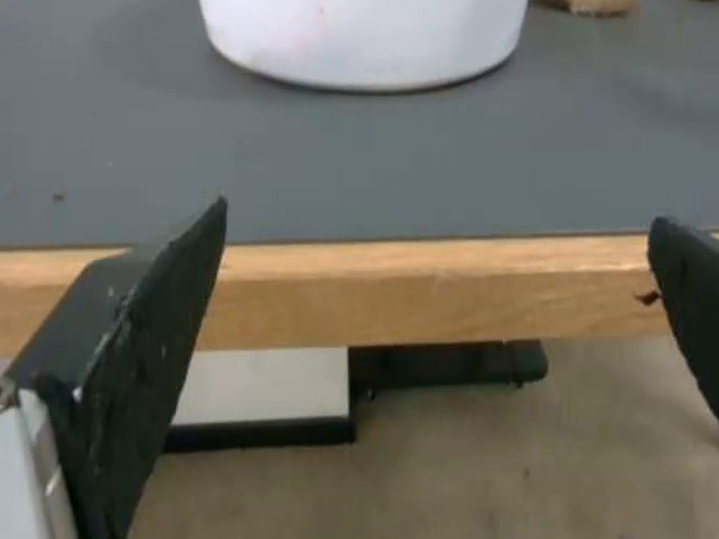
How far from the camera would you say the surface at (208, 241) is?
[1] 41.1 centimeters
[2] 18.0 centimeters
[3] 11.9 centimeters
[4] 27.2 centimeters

[3]

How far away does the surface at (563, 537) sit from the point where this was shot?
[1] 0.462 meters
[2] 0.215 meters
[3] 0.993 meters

[3]

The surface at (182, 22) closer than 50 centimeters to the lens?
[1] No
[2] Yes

[2]

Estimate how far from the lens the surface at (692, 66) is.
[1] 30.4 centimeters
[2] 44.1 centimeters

[1]

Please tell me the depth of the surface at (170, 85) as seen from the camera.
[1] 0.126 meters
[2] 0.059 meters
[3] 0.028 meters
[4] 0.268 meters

[4]

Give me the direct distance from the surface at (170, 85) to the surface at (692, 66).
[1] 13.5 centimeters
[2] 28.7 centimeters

[2]

